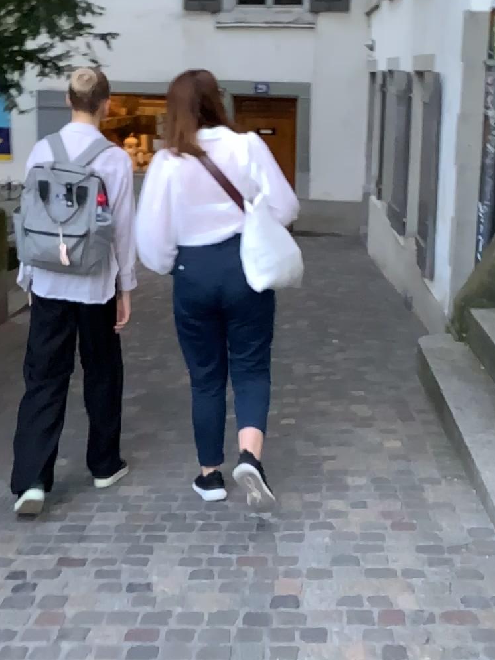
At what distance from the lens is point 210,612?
128 inches

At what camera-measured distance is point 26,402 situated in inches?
164

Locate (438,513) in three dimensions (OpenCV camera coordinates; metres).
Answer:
(0.71, 0.67, 3.97)

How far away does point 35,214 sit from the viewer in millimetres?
3956

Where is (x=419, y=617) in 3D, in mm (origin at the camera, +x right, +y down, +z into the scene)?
(500, 834, 3151)

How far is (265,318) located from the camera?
13.3 ft

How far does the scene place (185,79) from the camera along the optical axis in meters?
3.89

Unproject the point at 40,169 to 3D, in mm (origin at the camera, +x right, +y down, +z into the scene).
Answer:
(-776, -603, 3952)

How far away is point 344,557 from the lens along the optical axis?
361 centimetres

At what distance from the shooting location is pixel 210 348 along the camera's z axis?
159 inches

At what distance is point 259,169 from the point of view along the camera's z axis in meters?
3.86

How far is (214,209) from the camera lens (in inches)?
152
